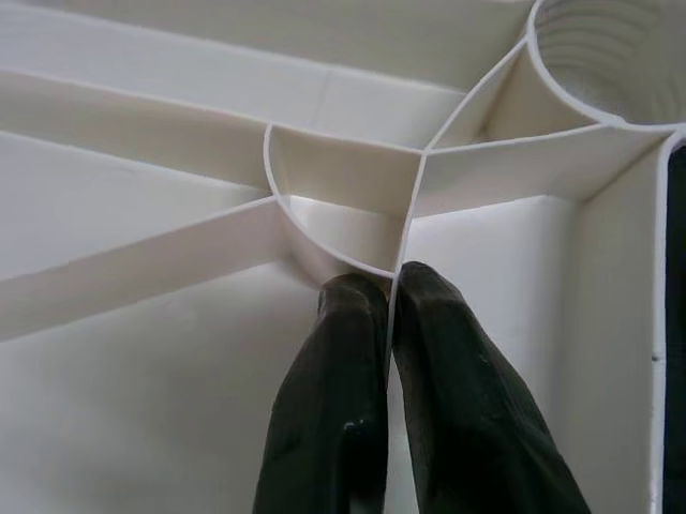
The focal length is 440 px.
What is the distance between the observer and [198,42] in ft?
0.502

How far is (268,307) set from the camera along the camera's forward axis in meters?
0.119

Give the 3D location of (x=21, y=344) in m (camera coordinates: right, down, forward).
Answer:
(-0.091, 0.025, 0.120)

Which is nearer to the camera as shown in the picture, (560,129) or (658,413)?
(658,413)

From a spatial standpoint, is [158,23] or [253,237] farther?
[158,23]

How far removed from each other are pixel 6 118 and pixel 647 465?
186 millimetres

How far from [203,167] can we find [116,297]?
1.74 inches

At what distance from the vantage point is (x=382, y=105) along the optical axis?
0.140 meters

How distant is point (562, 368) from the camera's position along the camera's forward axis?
106mm

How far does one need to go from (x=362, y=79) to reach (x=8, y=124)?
0.115 meters

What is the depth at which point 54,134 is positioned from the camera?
136 millimetres

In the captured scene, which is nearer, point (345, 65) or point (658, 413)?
point (658, 413)

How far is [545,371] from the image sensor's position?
0.108 meters

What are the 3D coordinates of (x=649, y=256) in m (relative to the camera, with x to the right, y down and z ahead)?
(0.064, 0.000, 0.092)

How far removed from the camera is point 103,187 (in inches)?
5.27

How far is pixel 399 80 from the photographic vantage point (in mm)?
143

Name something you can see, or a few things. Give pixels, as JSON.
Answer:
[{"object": "thin rib", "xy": [402, 241]}]

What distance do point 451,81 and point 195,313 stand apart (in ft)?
0.341
